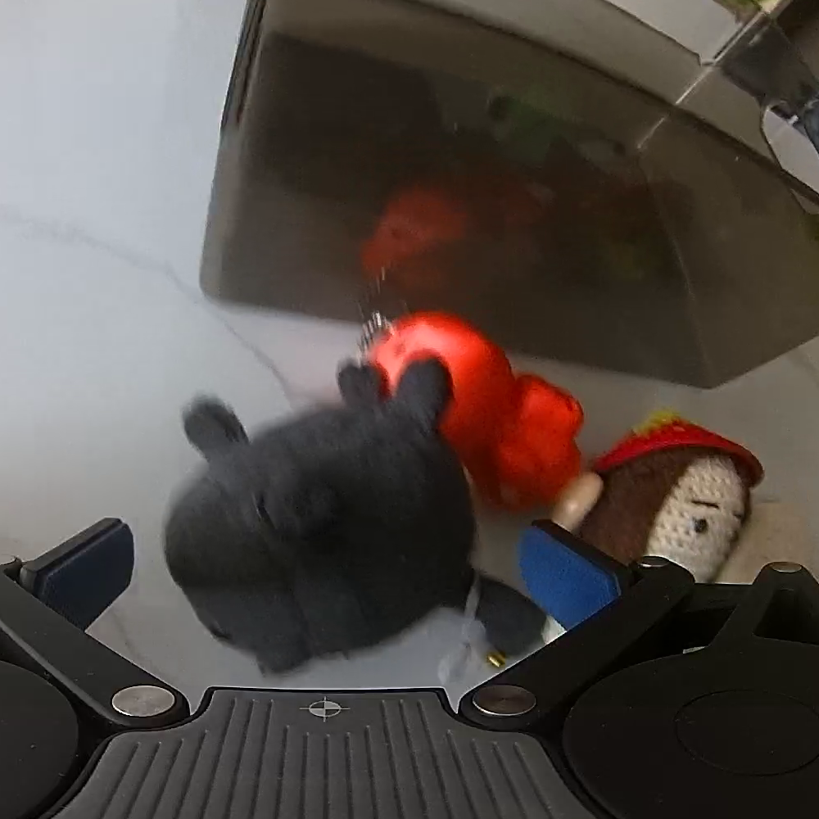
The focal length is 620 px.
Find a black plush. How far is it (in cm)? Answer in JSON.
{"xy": [319, 535], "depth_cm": 13.3}
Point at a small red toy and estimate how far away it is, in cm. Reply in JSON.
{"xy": [510, 427], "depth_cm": 19.3}
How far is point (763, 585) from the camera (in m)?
0.07
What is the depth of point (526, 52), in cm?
11.4
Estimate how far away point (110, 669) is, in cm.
6.7
